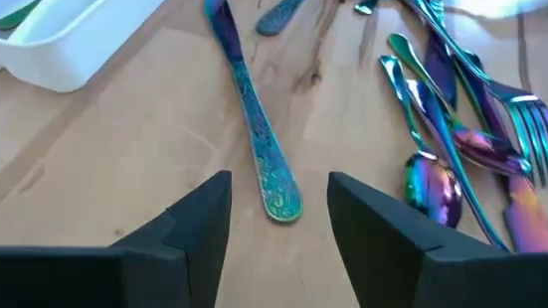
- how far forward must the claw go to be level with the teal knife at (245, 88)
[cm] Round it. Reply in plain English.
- The forward offset of the teal knife at (245, 88) from the gripper's fingertips along the approach axis is 11 cm.
